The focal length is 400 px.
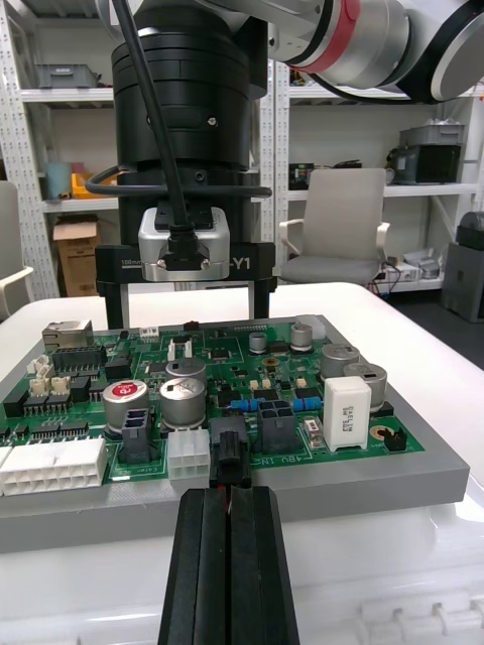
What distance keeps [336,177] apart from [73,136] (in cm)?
160.6

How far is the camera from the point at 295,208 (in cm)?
247.1

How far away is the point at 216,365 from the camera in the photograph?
21.5 centimetres

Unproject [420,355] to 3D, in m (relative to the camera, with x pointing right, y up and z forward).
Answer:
(0.257, -0.048, 0.556)

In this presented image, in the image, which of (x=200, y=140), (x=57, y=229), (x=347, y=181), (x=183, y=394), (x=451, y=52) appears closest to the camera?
(x=183, y=394)

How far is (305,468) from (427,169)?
115.99 inches

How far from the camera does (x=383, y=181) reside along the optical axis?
77.62 inches

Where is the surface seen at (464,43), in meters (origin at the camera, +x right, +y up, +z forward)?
(0.184, 0.227, 0.319)

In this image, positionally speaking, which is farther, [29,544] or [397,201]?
[397,201]

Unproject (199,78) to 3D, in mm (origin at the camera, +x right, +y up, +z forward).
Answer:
(-23, 142, 229)

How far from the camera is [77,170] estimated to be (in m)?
2.402

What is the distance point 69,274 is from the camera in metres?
2.361

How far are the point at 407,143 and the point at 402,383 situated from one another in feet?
9.046

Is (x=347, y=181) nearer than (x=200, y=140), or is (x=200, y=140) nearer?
(x=200, y=140)

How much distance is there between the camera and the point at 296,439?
0.144 meters

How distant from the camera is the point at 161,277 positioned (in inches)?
8.12

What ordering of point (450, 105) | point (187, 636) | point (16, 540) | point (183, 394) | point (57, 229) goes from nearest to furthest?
point (187, 636) < point (16, 540) < point (183, 394) < point (57, 229) < point (450, 105)

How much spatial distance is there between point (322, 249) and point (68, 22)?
194.3cm

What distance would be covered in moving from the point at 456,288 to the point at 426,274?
0.834 ft

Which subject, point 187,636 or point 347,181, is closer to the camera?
point 187,636

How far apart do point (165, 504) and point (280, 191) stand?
2.379m

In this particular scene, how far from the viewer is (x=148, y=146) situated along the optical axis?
0.776 ft

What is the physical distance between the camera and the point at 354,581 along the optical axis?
139 millimetres
